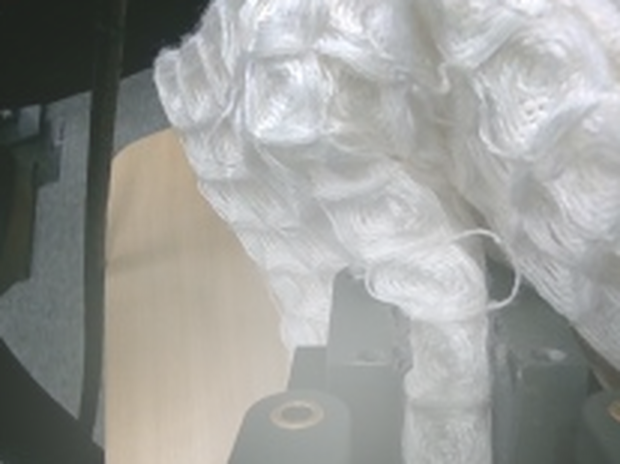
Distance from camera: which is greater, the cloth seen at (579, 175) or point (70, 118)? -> point (70, 118)
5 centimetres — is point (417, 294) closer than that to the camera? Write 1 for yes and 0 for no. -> 0
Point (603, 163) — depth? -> 7.6 centimetres
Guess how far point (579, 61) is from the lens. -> 7.9 centimetres
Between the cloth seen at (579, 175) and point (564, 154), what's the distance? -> 0.3 centimetres
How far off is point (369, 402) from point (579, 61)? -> 4.9 centimetres
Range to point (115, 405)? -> 33.1 centimetres
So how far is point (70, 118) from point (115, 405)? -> 125.8 centimetres
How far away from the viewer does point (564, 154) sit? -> 7.8 centimetres
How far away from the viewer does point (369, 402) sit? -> 7.7 centimetres
